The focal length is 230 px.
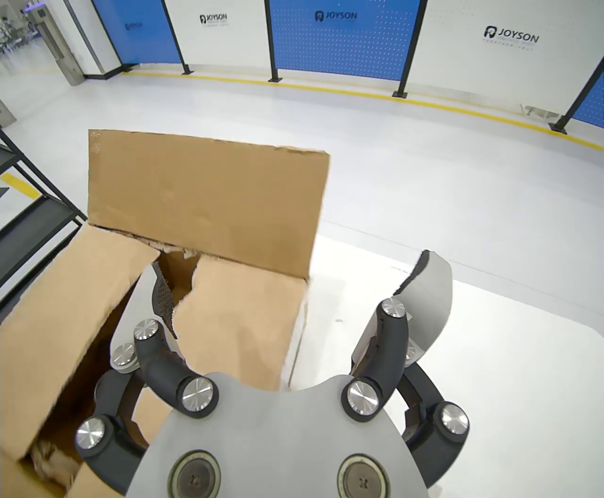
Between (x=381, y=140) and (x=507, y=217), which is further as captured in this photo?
(x=381, y=140)

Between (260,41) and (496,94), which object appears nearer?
(496,94)

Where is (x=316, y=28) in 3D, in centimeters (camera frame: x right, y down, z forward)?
(21.6, -215.9, 213.3)

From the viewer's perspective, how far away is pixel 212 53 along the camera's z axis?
2.77 meters

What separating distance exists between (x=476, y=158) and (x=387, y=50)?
1.36 metres

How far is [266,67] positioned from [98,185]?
3138 millimetres

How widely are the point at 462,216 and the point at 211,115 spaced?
2.30 metres

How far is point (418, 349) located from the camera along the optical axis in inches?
3.28

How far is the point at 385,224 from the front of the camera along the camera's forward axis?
130.7 cm

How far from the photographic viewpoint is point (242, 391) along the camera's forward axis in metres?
0.06

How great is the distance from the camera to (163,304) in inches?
3.99

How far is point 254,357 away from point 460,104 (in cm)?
291.5

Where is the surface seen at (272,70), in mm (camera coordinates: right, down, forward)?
(-276, -2058, 2604)

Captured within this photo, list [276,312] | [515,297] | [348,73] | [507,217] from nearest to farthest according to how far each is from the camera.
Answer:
[276,312] → [515,297] → [507,217] → [348,73]

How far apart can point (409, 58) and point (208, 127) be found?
6.600 ft

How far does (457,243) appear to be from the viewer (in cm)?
121.1

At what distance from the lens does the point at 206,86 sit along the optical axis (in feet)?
8.60

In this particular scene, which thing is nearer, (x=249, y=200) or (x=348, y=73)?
(x=249, y=200)

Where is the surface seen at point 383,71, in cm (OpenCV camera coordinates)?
(89.5, -174.7, 219.0)

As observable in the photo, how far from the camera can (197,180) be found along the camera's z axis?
243mm

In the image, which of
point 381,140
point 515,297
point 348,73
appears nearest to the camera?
point 515,297

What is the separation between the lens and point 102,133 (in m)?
0.26

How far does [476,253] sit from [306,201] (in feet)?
4.44
